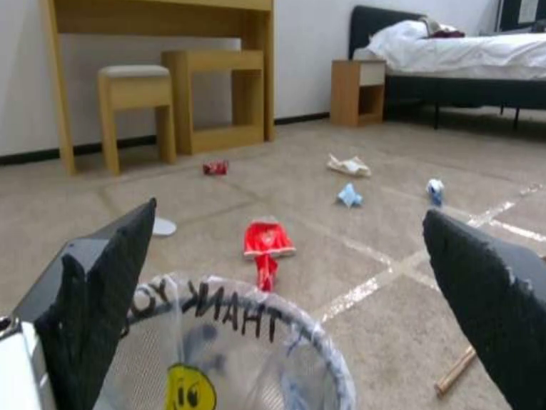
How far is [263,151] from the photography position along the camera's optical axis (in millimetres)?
2306

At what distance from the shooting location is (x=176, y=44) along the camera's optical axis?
249.6 centimetres

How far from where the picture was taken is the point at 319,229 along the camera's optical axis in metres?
1.261

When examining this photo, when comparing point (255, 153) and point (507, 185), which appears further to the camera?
point (255, 153)

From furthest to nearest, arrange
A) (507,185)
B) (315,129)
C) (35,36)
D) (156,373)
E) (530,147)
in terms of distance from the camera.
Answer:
(315,129) > (530,147) > (35,36) > (507,185) > (156,373)

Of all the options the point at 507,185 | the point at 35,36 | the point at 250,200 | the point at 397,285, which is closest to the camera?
the point at 397,285

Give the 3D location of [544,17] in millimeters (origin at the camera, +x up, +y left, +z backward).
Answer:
(1856, -3584, -4747)

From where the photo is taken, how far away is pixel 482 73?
2.697m

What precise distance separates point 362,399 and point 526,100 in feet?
8.559

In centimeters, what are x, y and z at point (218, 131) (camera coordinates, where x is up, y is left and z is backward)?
(36.6, 36.3, -233.9)

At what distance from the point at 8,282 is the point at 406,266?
3.750 feet

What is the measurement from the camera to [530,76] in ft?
8.079

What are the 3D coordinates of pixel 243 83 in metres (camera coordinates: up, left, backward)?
(0.675, 0.218, -2.618)

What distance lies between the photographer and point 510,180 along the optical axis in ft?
5.800

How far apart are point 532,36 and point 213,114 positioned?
2.328 metres

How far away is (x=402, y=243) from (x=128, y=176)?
4.531 feet

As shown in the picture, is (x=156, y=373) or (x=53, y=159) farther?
(x=53, y=159)

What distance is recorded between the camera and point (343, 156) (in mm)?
2223

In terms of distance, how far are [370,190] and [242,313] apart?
1.374 meters

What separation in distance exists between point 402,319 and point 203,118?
2.215m

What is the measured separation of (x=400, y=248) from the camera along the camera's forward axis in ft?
3.736

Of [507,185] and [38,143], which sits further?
[38,143]

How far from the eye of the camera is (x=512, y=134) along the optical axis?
9.123 feet
